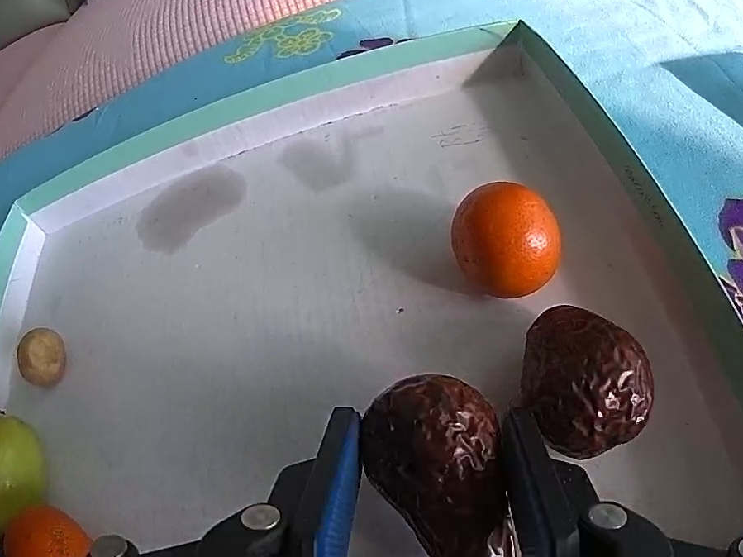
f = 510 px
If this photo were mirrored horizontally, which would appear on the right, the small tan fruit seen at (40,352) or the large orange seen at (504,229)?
the small tan fruit
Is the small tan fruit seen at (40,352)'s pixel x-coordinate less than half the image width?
yes
